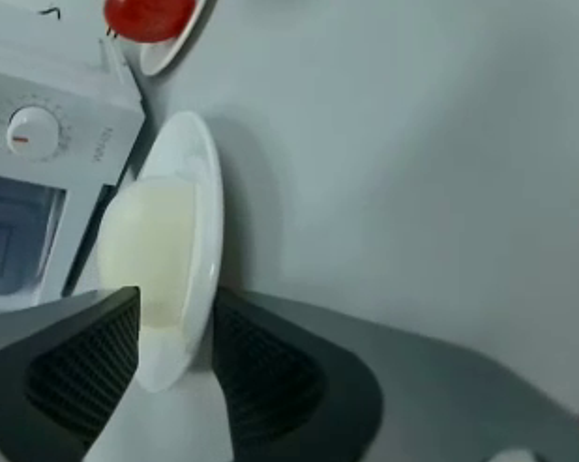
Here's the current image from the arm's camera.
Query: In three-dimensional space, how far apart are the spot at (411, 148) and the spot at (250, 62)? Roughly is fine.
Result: Close to 4 inches.
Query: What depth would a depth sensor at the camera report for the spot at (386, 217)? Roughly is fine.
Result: Around 4 inches.
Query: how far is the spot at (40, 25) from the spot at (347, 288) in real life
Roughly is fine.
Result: My estimate is 15 inches.
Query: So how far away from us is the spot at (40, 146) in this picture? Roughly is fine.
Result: Looks like 5 inches.
